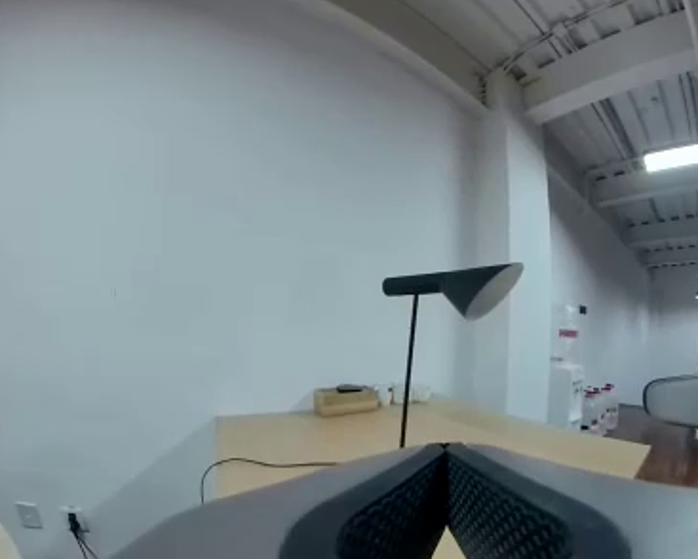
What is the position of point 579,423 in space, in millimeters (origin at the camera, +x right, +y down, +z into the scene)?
(1661, 1080, 1512)

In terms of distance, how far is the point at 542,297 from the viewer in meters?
1.49

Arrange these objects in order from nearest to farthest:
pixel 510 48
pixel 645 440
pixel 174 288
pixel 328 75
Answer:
pixel 174 288 → pixel 328 75 → pixel 510 48 → pixel 645 440

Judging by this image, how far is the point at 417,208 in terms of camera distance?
1.42 metres

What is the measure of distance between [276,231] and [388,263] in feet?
1.66

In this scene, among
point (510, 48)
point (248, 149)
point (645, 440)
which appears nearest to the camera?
point (248, 149)

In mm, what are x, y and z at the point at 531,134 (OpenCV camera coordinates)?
(1218, -1086, 1664)

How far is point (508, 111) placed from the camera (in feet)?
5.11

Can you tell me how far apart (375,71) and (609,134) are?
228.1 cm

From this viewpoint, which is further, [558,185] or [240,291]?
[558,185]

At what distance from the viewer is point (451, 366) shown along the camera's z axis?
1.41 meters

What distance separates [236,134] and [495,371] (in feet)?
5.26

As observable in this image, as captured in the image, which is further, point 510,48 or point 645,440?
point 645,440

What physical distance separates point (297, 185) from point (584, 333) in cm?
299.8

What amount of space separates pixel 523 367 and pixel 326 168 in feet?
4.69

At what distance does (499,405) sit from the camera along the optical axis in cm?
126.7

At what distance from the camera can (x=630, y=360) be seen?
10.209 feet

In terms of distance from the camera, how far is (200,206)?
995 millimetres

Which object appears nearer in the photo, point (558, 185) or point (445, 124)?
point (445, 124)

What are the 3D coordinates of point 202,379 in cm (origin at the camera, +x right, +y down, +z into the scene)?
(-50.6, 32.0, 94.0)

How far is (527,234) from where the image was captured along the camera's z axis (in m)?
1.48

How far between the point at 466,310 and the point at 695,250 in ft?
20.14

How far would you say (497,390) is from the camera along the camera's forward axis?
1295 mm
